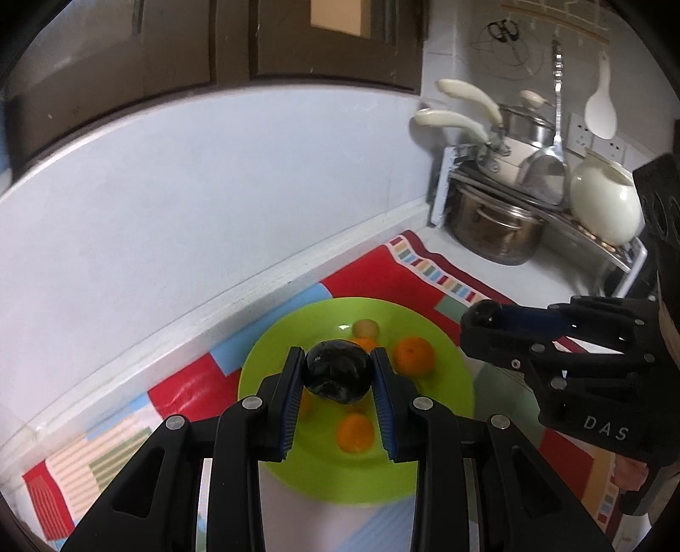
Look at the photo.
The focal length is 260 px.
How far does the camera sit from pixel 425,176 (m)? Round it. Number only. 0.41
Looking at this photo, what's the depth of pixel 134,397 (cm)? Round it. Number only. 18
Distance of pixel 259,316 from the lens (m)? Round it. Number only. 0.27
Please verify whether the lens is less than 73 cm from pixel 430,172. yes
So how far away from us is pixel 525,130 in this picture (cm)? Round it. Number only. 28
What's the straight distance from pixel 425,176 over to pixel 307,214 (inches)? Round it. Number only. 10
